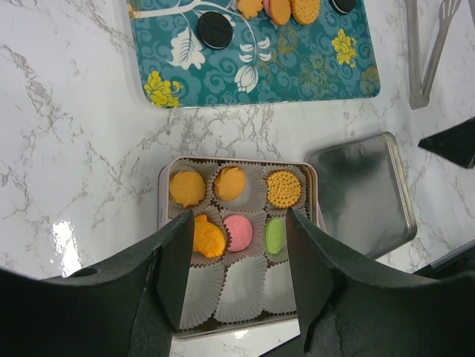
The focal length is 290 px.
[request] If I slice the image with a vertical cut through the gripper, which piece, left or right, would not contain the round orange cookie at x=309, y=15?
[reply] Left
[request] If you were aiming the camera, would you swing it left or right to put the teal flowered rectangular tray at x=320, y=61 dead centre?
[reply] Right
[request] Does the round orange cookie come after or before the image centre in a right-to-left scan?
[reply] Before
